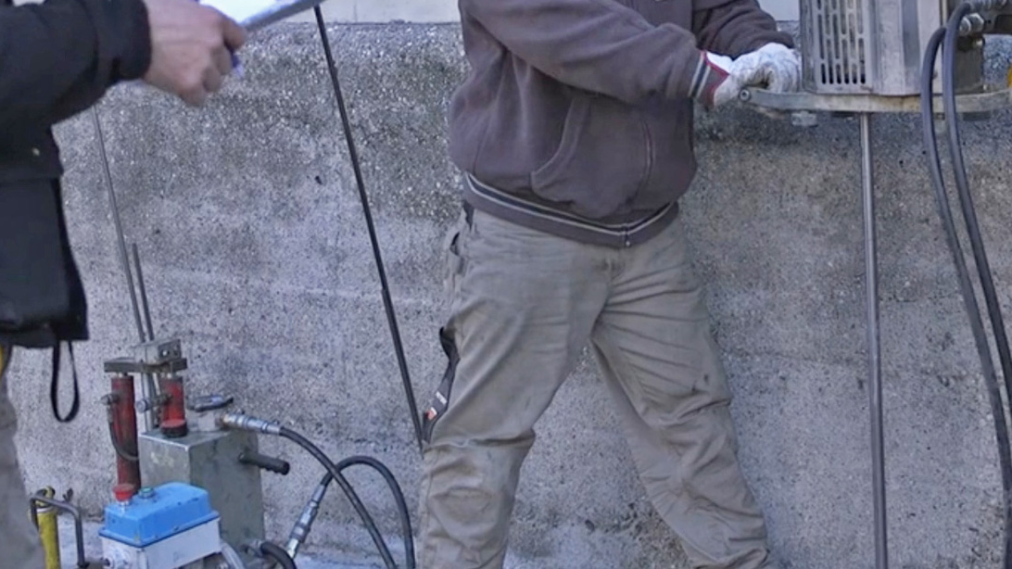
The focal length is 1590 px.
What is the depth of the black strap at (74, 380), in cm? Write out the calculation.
Opposite edges: (65, 341), (65, 423)
Physical size ≈ 12.6 cm
Size in pixels = 423 - 341 = 82 px
Depth = focal length × physical size / size in pixels = 1590 × 12.6 / 82 = 244.3 cm
